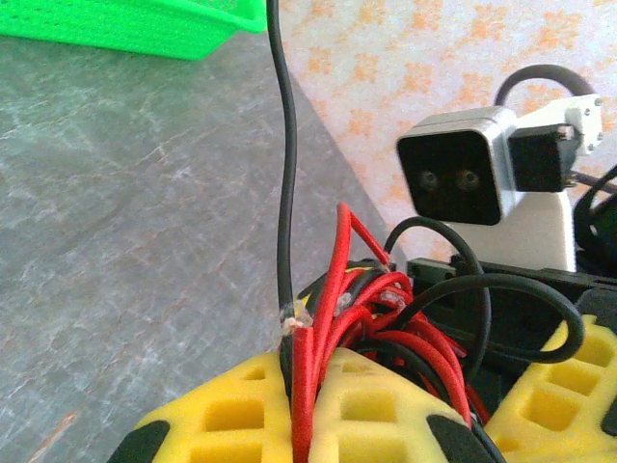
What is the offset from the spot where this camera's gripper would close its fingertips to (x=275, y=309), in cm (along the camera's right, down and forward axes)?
(-3.0, 4.2, 28.4)

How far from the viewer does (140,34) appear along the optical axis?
0.36m

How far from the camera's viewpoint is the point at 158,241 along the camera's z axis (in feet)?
1.05

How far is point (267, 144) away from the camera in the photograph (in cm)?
50.7

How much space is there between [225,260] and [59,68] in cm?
22.1

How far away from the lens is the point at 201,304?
322 mm

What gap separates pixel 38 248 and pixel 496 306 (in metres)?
0.27

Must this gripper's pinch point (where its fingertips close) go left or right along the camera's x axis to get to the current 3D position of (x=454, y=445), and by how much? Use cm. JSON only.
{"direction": "right", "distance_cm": 2.1}

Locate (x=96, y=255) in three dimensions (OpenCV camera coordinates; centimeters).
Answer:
(-15.2, 1.7, 27.7)

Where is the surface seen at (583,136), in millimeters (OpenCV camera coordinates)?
(104, -35, 139)

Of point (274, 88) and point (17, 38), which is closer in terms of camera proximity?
point (17, 38)

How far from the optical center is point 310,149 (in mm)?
588

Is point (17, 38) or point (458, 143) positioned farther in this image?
point (17, 38)

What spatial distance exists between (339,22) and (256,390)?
28.37 inches

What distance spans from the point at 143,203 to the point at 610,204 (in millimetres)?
322

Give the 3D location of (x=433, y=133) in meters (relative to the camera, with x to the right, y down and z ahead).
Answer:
(0.050, -0.038, 0.147)

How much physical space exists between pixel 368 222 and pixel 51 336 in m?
0.47

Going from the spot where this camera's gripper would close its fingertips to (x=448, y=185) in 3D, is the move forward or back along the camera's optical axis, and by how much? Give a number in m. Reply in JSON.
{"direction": "forward", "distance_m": 0.061}

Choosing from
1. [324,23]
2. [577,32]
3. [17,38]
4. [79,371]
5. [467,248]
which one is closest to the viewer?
[467,248]

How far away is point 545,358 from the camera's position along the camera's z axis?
4.00 inches

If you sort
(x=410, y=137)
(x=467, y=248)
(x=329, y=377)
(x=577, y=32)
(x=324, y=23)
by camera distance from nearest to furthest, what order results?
(x=329, y=377), (x=467, y=248), (x=410, y=137), (x=577, y=32), (x=324, y=23)

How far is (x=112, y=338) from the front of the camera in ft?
0.85

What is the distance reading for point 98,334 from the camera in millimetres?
253

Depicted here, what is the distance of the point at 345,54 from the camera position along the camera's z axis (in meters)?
0.68

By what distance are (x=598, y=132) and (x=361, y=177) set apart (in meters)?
0.58

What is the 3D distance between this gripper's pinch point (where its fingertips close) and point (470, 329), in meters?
0.10

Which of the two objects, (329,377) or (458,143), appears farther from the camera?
(458,143)
